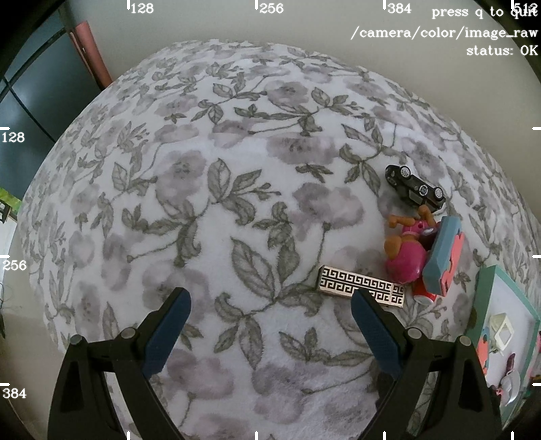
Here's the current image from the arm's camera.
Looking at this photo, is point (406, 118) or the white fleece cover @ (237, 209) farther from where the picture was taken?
point (406, 118)

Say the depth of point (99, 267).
0.173m

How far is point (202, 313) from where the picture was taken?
0.160m

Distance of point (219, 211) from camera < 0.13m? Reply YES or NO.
NO

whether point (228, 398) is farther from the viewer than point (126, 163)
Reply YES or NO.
NO

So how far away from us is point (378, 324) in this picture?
0.078m

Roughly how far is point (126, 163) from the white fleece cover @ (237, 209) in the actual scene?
0.178m

